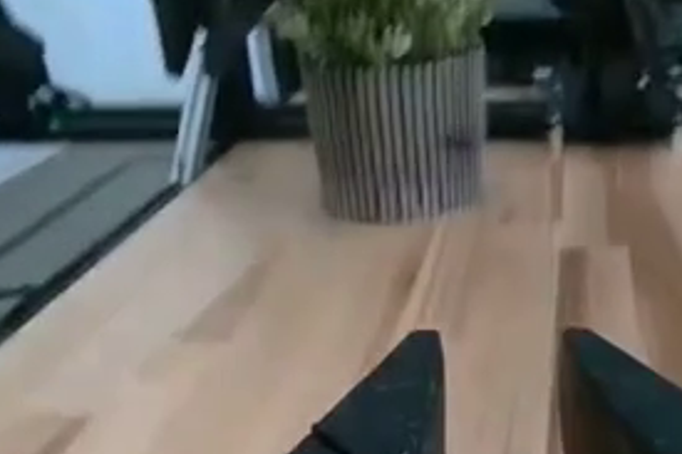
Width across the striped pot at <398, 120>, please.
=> About 0.125 m.
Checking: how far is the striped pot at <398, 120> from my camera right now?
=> About 0.552 m.
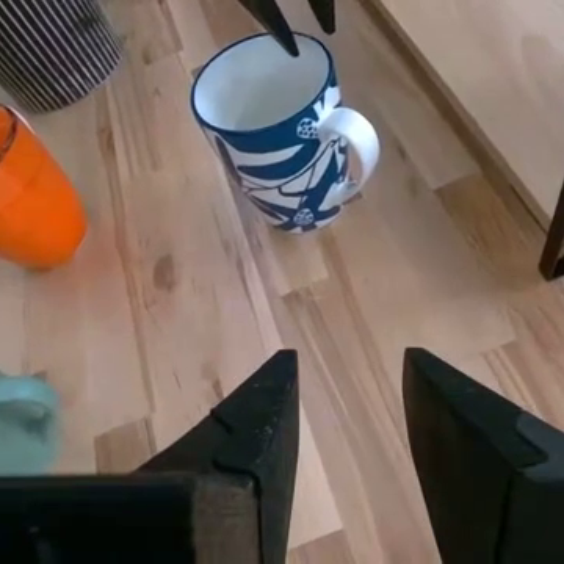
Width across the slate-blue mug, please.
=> About 0.075 m.
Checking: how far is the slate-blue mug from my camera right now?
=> About 0.264 m.
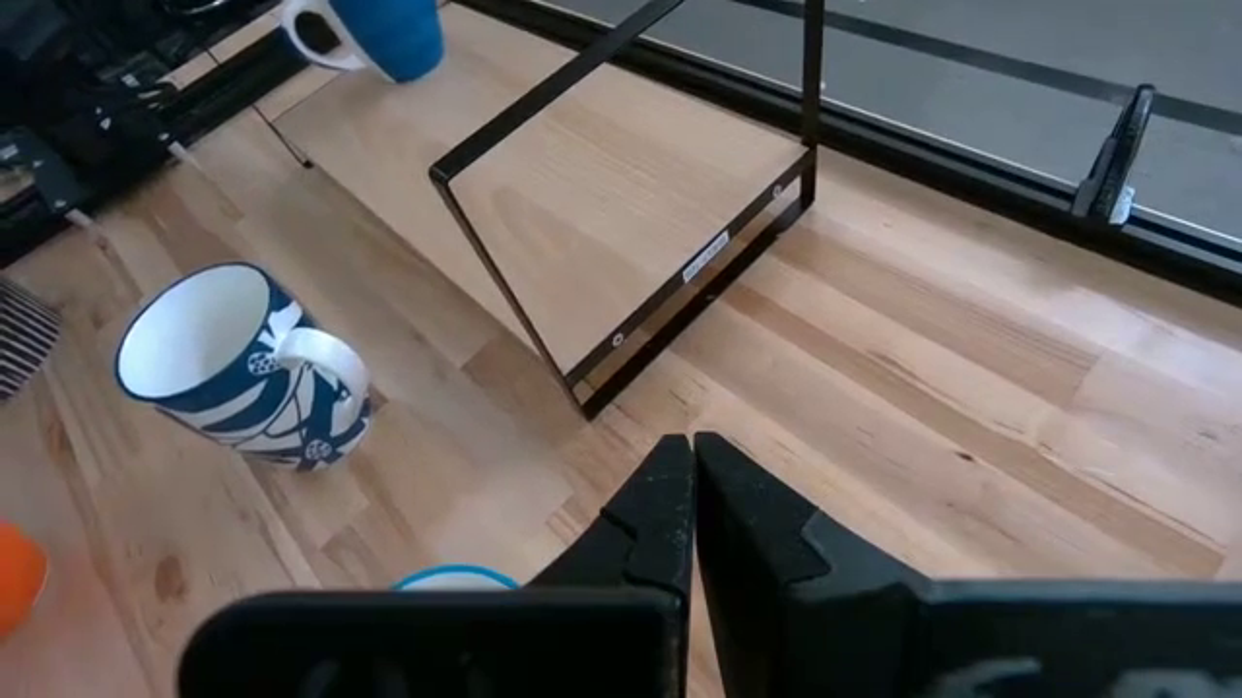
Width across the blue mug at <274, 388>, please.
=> About 0.081 m.
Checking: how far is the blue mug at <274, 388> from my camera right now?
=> About 0.307 m.
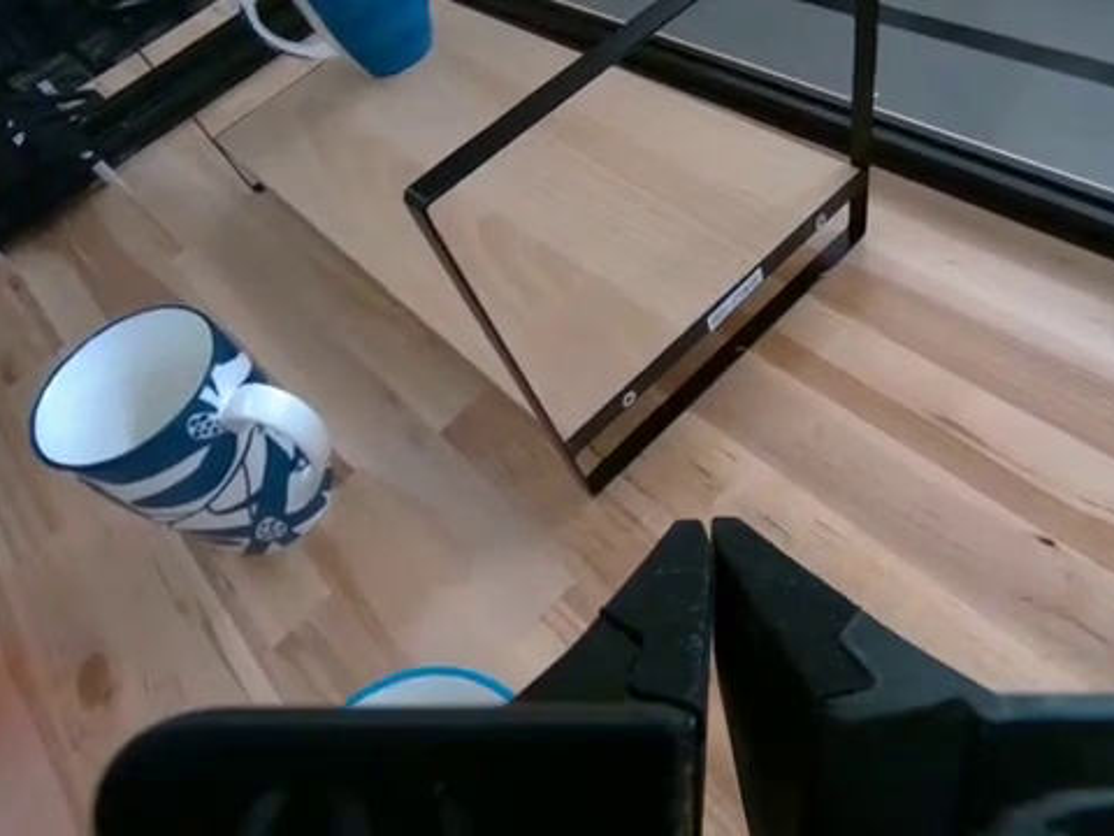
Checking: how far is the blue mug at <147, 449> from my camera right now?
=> About 0.287 m.
